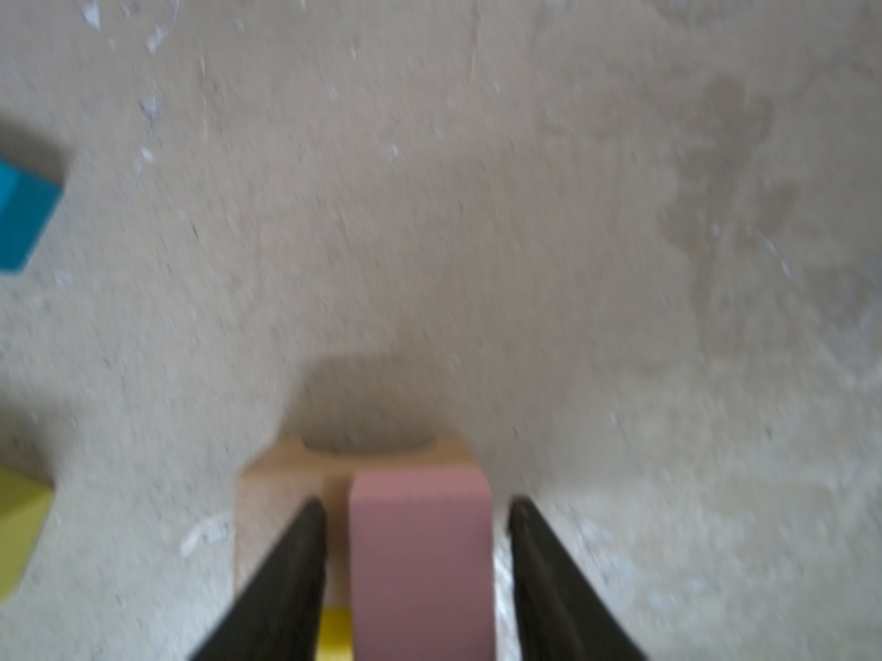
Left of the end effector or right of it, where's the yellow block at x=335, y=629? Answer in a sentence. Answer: The yellow block at x=335, y=629 lies to the gripper's left.
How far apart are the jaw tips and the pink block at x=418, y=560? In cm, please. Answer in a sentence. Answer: The gap from the gripper tips to the pink block at x=418, y=560 is around 1.0cm.
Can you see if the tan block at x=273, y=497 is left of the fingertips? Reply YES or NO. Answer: YES.
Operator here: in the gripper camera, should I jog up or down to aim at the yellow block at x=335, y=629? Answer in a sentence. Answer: In the camera picture, the jaws need to travel toward the yellow block at x=335, y=629 by going down.
